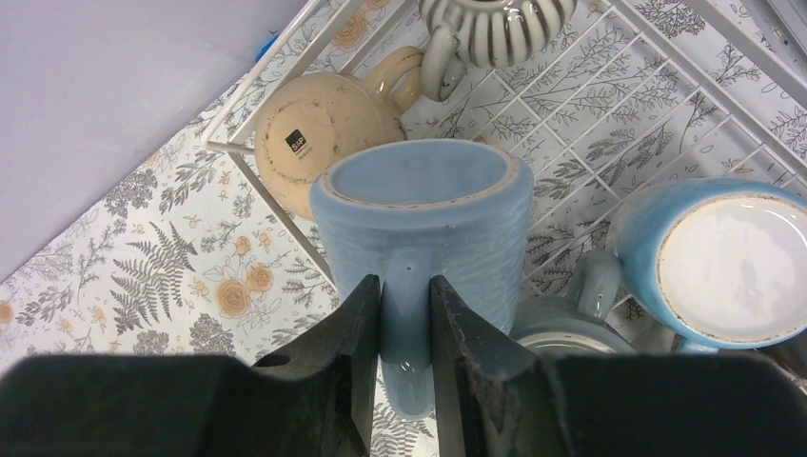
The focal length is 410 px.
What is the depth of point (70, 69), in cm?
30.4
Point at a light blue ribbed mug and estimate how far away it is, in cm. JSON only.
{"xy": [382, 223], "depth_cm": 14.9}
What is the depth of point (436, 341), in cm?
12.3
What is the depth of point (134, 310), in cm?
46.8
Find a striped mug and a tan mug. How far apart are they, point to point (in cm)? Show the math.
Striped mug: at (488, 32), depth ≈ 23.3 cm
Tan mug: at (328, 116), depth ≈ 24.1 cm
Offset across the image ≈ 10.3 cm
Depth offset = 24.1 - 23.3 = 0.8 cm
Distance = sqrt(offset across the image^2 + depth offset^2) = sqrt(10.3^2 + 0.8^2) = 10.3 cm
